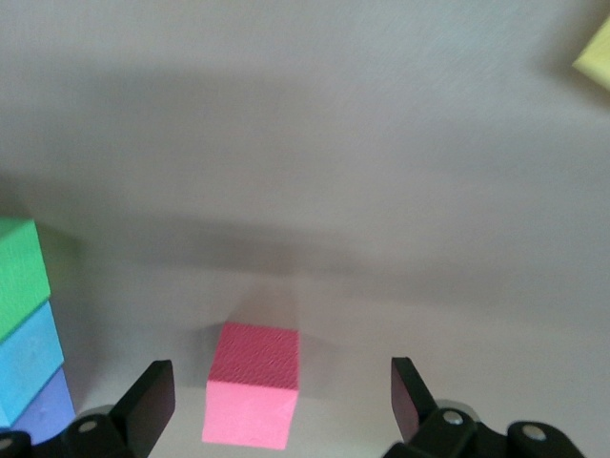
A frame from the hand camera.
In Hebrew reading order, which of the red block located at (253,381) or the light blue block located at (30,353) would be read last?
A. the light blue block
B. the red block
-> A.
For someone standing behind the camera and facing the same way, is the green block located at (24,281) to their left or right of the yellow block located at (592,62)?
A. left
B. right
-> A.
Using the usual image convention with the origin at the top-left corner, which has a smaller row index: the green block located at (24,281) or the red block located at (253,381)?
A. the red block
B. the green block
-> B.
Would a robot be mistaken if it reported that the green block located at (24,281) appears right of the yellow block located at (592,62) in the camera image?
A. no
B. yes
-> B.
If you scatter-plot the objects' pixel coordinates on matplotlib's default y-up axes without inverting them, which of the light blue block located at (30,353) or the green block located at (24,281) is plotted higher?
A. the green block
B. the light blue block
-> B.
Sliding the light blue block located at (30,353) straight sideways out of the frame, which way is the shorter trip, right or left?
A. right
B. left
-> B.
